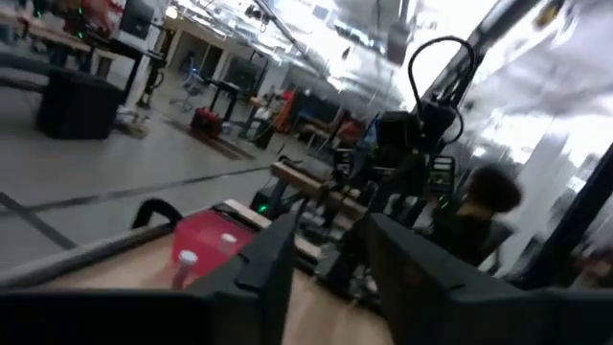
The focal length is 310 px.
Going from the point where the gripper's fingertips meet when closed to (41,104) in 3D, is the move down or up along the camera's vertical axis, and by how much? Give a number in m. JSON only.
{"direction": "up", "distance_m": 0.660}

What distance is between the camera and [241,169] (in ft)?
15.106

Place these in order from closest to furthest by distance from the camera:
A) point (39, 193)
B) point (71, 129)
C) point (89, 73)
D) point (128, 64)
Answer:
point (39, 193) < point (71, 129) < point (89, 73) < point (128, 64)

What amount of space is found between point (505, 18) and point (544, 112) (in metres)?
2.002

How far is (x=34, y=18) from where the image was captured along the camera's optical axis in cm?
290.7

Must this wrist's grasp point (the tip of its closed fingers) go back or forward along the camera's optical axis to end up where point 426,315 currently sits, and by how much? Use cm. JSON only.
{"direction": "back", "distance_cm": 4.4}

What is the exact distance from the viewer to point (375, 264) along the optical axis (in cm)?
9.5

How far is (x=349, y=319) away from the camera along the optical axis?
658 millimetres

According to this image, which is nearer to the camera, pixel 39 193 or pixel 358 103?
pixel 39 193

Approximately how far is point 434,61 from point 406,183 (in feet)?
13.953

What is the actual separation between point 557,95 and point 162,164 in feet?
15.902

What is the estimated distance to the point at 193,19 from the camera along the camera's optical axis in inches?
201.34

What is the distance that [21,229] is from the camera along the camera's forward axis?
165.7 cm

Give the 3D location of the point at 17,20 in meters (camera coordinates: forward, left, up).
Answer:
(2.612, 2.465, 1.309)

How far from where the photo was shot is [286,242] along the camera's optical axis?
0.272 feet

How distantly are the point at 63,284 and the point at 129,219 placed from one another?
2000mm

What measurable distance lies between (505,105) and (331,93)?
257.4 cm

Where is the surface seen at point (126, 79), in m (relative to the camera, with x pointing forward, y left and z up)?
(4.106, 2.426, 1.282)

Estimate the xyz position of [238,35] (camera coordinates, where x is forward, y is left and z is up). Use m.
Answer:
(5.305, 1.196, 2.390)

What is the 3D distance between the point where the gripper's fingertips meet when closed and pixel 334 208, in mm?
1694

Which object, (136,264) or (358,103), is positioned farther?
(358,103)

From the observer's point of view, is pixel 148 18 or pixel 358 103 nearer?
pixel 148 18

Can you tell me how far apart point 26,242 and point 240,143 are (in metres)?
4.147

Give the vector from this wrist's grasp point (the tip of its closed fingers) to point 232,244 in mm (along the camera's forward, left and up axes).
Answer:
(508, 162, -120)

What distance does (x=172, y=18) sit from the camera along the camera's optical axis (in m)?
4.852

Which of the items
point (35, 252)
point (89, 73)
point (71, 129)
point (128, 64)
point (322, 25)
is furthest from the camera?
point (322, 25)

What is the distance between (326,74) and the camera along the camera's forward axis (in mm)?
5267
